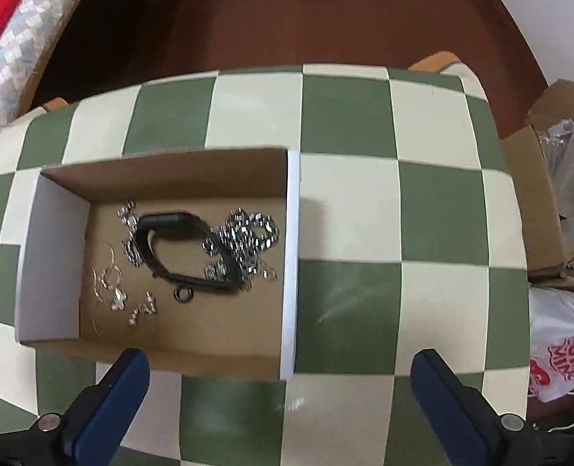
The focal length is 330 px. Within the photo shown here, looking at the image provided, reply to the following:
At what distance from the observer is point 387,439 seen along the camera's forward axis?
196mm

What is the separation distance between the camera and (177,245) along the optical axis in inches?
9.26

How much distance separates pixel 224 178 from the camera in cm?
21.0

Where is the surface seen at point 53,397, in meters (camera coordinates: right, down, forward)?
(-0.205, 0.140, 0.211)

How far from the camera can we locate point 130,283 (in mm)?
230

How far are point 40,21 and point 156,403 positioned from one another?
616 millimetres

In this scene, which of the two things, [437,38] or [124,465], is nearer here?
[124,465]

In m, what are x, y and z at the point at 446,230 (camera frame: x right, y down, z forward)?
(0.119, -0.004, 0.230)

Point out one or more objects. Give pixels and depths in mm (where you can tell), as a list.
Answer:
- small ring (184, 295)
- black band (173, 248)
- fine silver chains (246, 238)
- checkered-cloth table (336, 432): 200 mm
- cardboard box (173, 162): 189 mm

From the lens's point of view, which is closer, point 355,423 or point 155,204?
point 355,423

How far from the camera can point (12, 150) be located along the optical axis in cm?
27.4

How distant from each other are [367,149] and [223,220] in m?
0.121

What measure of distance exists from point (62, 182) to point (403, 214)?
0.252 m

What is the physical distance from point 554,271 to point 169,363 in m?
0.648

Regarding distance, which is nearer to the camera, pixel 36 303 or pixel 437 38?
pixel 36 303

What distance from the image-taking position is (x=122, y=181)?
0.209m

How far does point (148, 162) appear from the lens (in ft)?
0.616

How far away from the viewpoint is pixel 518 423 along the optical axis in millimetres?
61
